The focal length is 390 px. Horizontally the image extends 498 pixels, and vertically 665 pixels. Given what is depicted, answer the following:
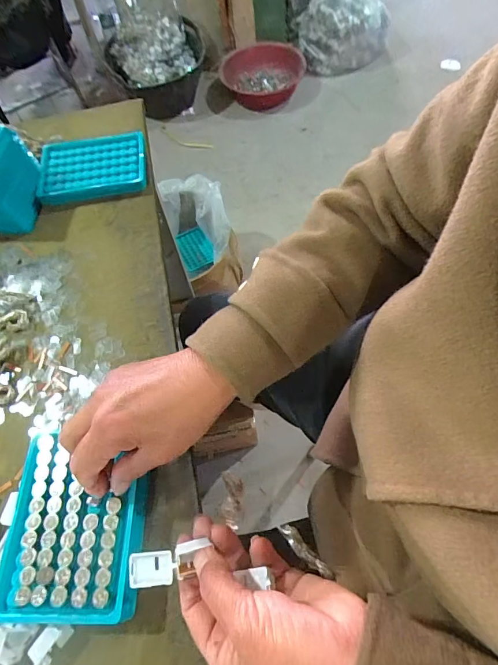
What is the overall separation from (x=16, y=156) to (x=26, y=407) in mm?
293

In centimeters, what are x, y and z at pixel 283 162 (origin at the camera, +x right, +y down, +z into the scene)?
(13.9, -67.5, 155.8)

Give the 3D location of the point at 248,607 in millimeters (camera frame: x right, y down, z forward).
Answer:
(0, 151, 216)

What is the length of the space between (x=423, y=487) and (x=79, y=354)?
1.072ft

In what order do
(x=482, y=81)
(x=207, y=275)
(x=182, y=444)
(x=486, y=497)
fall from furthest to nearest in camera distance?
(x=207, y=275) → (x=182, y=444) → (x=482, y=81) → (x=486, y=497)

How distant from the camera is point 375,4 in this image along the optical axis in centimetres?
162.9

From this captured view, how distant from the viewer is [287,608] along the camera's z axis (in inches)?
8.53

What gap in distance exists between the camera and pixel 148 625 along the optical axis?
28.4cm

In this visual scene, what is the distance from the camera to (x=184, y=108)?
1.758m

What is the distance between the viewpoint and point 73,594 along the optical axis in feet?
0.878

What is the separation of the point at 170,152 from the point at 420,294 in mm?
1593

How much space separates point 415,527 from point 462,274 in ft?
0.413

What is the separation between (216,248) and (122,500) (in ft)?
2.702

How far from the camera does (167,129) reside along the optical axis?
1.624 meters

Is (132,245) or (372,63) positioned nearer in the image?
(132,245)

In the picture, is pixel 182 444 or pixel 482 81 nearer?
pixel 482 81

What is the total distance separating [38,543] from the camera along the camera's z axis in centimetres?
28.4

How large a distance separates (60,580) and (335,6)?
215.7 cm

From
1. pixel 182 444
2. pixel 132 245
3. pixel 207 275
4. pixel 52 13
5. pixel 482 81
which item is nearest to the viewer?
pixel 482 81

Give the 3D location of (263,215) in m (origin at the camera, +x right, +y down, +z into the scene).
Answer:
(0.055, -0.432, 1.457)

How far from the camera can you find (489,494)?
177 mm

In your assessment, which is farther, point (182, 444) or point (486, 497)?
point (182, 444)

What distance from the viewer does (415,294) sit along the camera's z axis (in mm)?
202
